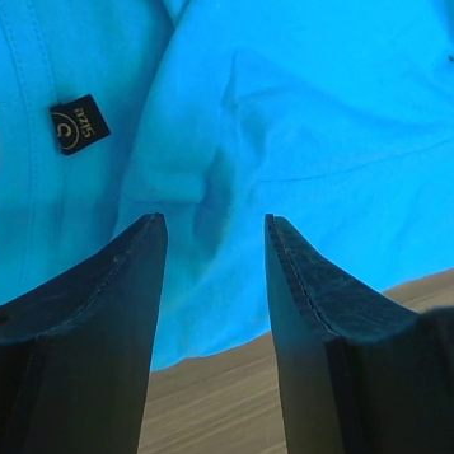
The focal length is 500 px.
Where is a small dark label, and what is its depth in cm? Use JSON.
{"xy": [79, 121], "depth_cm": 15.6}
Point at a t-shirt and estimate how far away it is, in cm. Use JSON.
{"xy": [341, 47], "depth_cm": 18.9}
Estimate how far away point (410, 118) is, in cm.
20.8
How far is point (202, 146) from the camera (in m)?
0.167
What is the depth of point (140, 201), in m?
0.168
